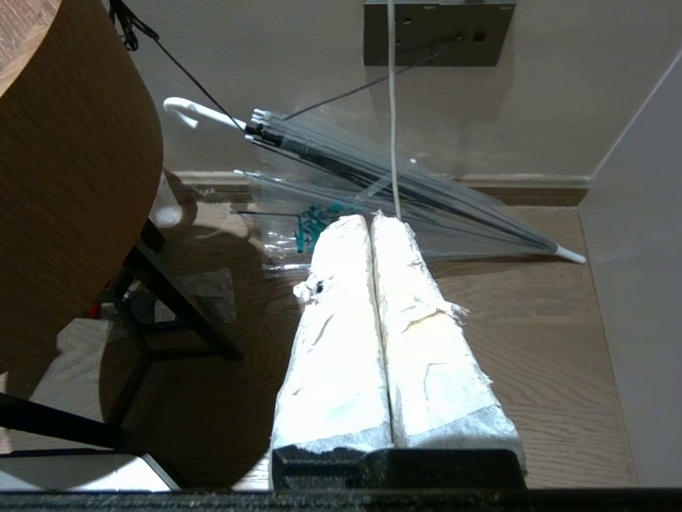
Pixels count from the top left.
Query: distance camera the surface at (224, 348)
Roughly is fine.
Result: Approx. 68 cm.
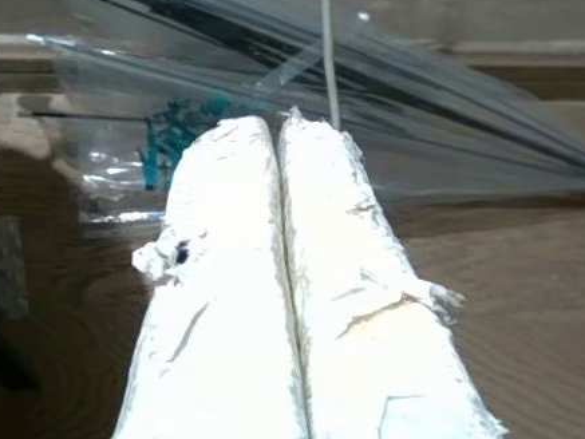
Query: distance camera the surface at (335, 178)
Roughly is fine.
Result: Approx. 11 cm.
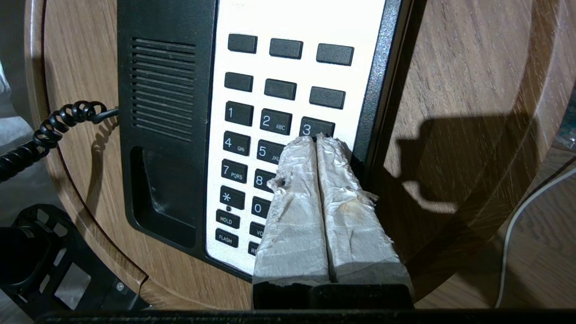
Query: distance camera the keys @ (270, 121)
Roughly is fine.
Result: Approx. 14 cm.
